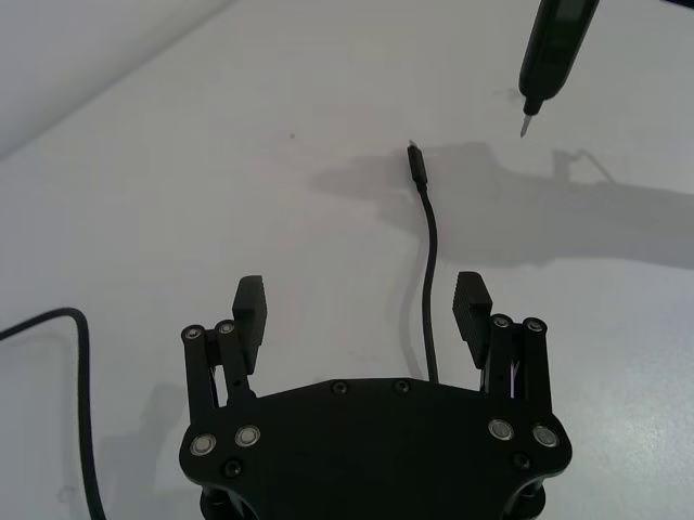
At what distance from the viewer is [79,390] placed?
0.254m

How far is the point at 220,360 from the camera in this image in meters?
0.143

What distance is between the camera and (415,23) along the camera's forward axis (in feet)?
1.423

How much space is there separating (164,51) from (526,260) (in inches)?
16.00

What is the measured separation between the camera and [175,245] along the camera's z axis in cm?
29.8

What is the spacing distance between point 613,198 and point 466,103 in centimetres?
13.8

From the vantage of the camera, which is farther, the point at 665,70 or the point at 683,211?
the point at 665,70

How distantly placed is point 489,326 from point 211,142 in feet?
0.922

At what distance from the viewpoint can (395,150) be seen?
1.091 ft

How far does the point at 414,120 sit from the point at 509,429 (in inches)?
11.63

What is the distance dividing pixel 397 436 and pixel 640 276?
0.243 m

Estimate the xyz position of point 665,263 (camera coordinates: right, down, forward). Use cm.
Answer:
(20.5, 0.1, 27.1)

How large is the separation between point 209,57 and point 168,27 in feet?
0.214

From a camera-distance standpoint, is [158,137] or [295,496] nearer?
[295,496]

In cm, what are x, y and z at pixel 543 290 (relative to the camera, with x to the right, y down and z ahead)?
(12.2, 1.8, 26.2)

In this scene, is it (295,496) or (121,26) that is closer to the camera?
(295,496)

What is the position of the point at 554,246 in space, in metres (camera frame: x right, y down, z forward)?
(0.137, -0.010, 0.279)

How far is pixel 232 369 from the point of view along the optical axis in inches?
5.27

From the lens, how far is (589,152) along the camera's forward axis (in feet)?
1.063

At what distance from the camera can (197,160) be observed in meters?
0.336

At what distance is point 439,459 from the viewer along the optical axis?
0.093m

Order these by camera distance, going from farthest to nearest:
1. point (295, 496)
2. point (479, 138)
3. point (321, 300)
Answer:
point (479, 138)
point (321, 300)
point (295, 496)

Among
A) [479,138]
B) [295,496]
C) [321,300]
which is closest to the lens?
[295,496]
